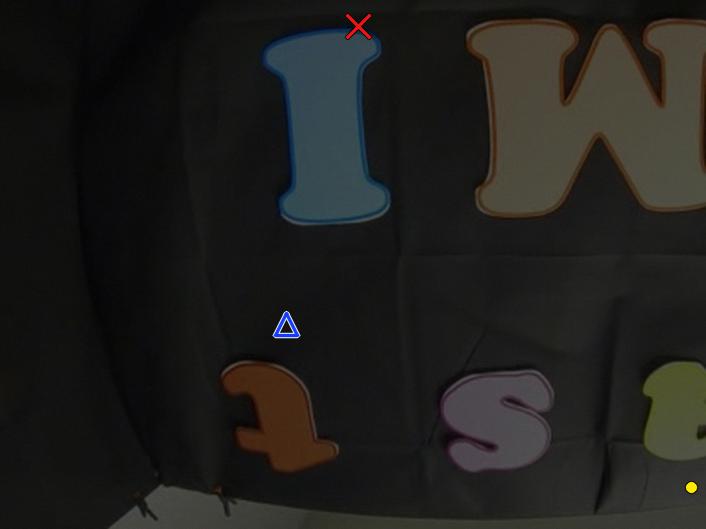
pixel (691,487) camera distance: 0.927 meters.
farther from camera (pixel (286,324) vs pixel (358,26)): Pixel (286,324).
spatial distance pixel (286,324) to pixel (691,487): 0.870 meters.
